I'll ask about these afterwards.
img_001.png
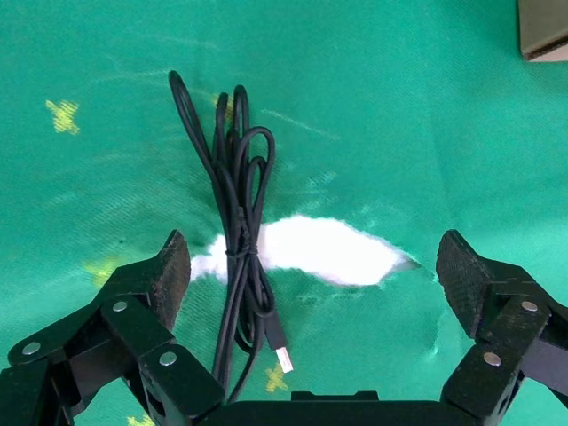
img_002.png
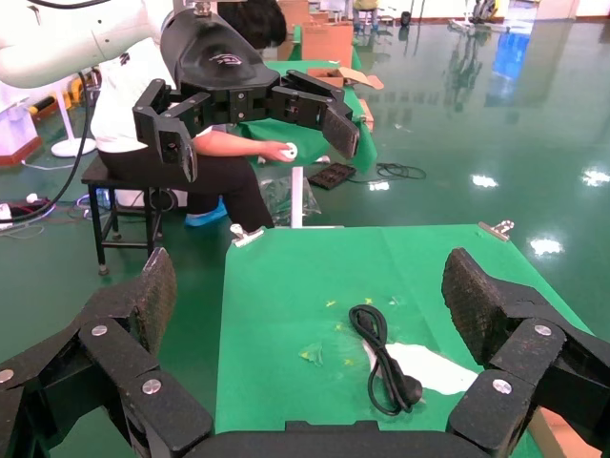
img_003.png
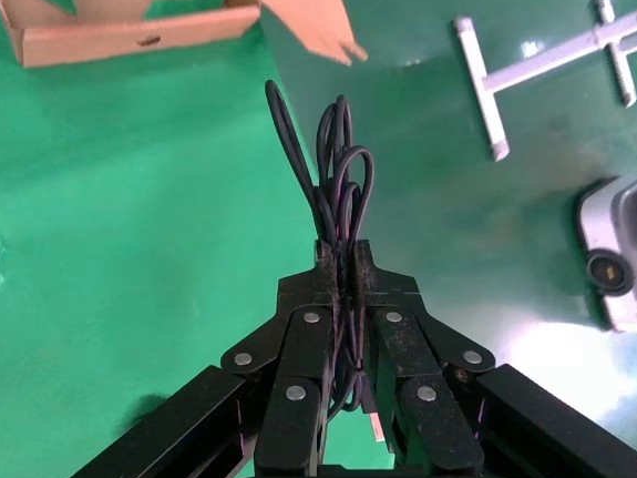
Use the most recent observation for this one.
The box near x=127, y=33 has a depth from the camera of 33.5 cm.
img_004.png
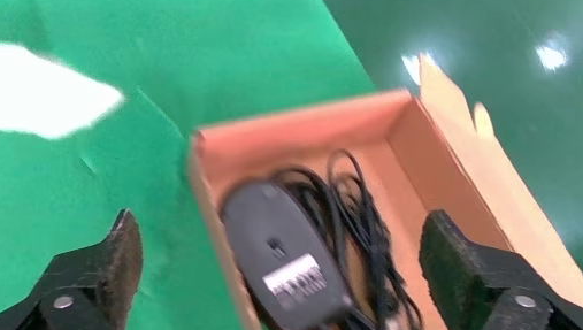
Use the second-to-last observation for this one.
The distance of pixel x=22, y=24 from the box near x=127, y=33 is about 7.8 cm.
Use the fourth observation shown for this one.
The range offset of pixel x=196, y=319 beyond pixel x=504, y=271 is 19.0 cm.
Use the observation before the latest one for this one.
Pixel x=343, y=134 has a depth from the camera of 17.1 cm.
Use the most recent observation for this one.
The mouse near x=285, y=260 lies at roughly 32.1 cm from the camera.
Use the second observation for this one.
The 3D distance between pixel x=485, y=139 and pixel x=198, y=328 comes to 249.0 cm.
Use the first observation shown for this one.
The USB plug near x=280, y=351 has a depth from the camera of 17.8 cm.
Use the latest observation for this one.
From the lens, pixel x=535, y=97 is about 55.2 cm away.
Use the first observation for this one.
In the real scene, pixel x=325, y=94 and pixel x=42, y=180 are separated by 13.2 cm, point to point.
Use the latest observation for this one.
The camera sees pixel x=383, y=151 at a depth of 43.6 cm.
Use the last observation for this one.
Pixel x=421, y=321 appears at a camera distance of 35.6 cm.
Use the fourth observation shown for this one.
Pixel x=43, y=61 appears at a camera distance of 37.6 cm.
